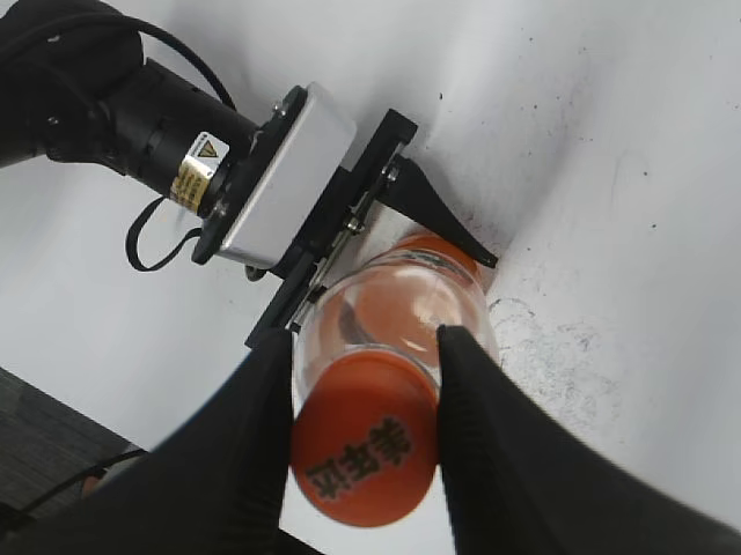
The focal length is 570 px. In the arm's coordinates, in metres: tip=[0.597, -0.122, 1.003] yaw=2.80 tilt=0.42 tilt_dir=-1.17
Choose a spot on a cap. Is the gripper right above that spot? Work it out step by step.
Cap: at (365, 439)
Going straight down, the gripper lands at: (367, 375)
Gap right in the picture ≈ 0.004 m
Gap up in the picture ≈ -0.007 m
Picture right, in the arm's axes = (cos(yaw), sin(yaw)) = (cos(2.80), sin(2.80)) = (-0.942, 0.335)
Picture up, in the arm's axes = (-sin(yaw), cos(yaw)) = (-0.335, -0.942)
Move = gap right × picture right + gap up × picture up = 0.004 × (-0.942, 0.335) + (-0.007) × (-0.335, -0.942) = (-0.001, 0.008) m
Goal = tip + move = (0.597, -0.122) + (-0.001, 0.008) = (0.596, -0.114) m
Length of the move = √((-0.001)² + 0.008²) = 0.008 m
Lined up (within 0.02 m)? 0.008 < 0.02, so yes
